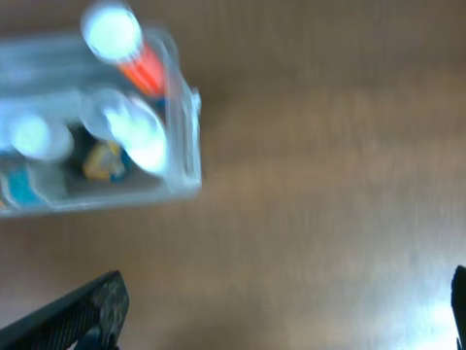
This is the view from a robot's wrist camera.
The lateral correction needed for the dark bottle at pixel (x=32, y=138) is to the left.
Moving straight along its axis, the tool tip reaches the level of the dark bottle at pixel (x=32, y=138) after 0.134 m.
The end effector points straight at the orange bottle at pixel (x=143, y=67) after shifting 0.096 m to the left and 0.047 m up.
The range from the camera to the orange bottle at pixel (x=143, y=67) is 0.222 m.
